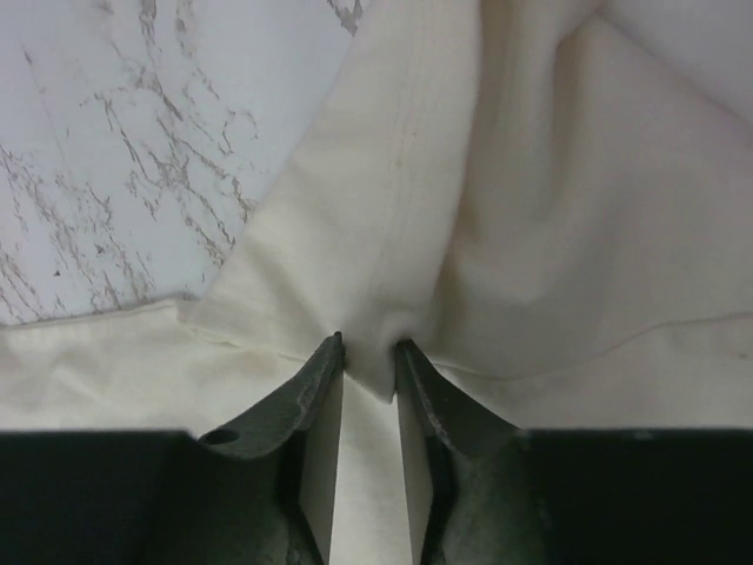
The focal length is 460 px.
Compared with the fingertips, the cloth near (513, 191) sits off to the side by 4 cm right.
